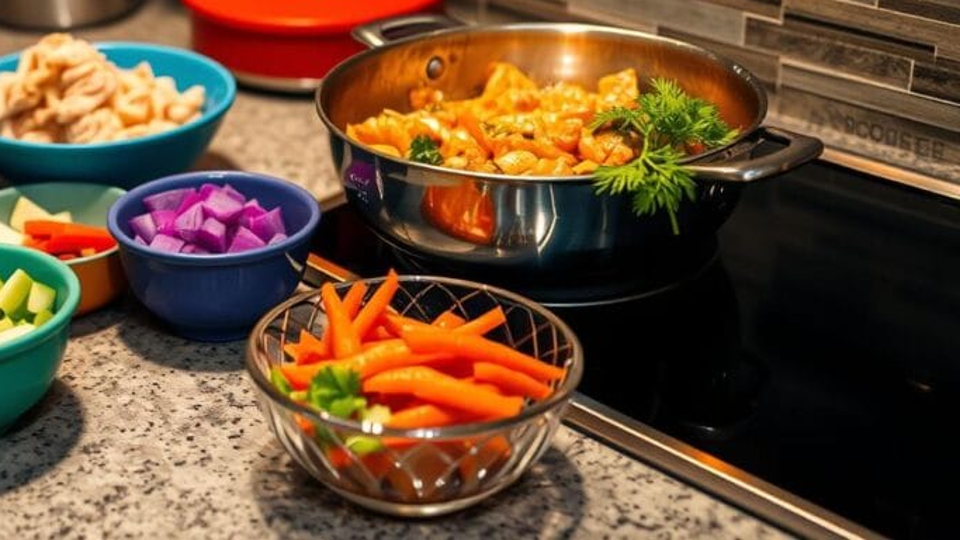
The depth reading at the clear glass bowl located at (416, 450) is 1.2 m.
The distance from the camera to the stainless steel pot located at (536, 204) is 1.3 m.
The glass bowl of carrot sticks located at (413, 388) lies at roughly 1.2 m from the camera.
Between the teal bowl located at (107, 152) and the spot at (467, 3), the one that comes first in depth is the teal bowl located at (107, 152).
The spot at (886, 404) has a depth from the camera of 1.3 m.
